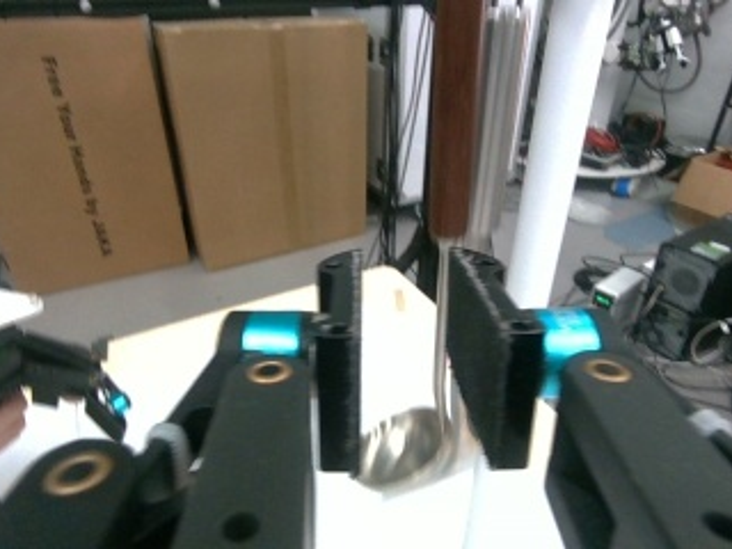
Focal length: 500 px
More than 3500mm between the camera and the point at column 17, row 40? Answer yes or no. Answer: no
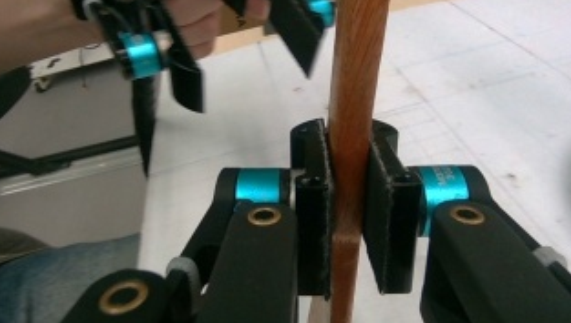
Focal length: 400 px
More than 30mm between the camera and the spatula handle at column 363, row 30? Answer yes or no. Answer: yes
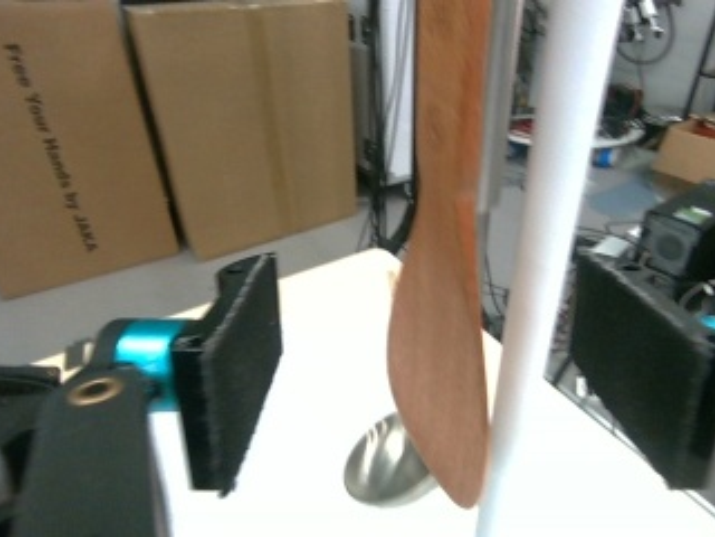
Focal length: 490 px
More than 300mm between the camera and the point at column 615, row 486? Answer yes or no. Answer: yes
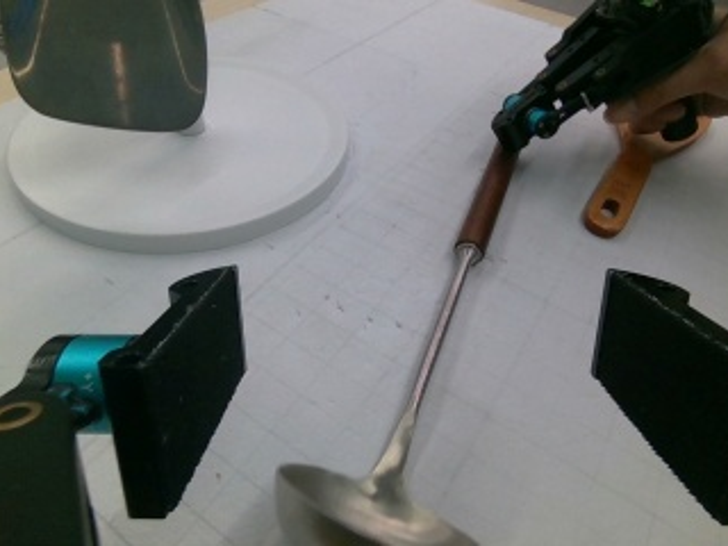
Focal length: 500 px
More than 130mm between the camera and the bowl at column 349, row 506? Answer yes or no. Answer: yes
